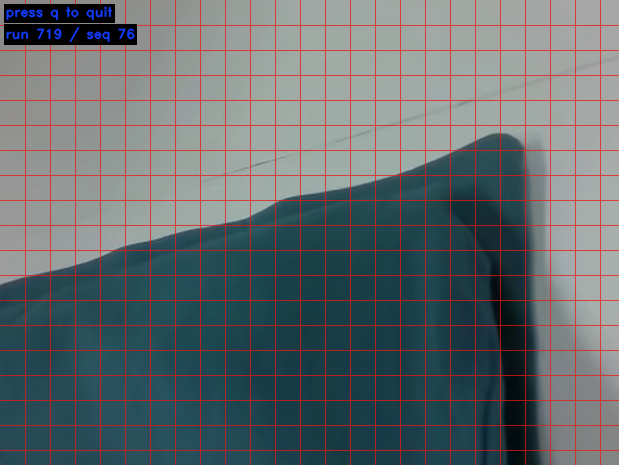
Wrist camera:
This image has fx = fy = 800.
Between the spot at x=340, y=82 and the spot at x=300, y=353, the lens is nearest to the spot at x=300, y=353.
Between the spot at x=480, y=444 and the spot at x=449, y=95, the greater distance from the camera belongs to the spot at x=449, y=95.
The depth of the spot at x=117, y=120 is 546mm.
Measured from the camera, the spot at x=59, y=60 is 665mm away.
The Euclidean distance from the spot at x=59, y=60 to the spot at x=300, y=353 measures 443mm.
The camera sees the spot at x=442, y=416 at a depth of 274mm.
